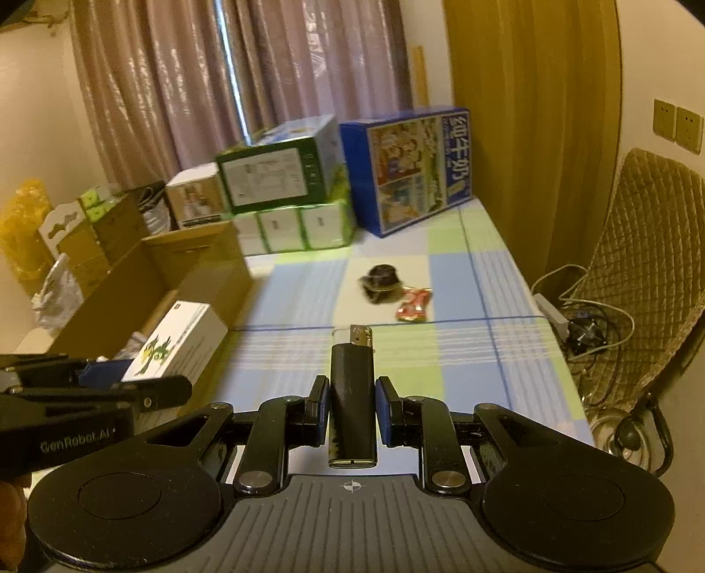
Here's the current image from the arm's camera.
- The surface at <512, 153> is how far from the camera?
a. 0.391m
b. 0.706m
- b
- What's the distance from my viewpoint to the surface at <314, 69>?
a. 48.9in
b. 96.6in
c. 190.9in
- a
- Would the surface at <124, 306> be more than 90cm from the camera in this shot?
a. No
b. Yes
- a
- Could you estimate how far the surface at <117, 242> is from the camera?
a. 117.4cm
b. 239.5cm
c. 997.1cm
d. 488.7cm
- a
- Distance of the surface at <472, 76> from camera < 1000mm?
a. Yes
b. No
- a
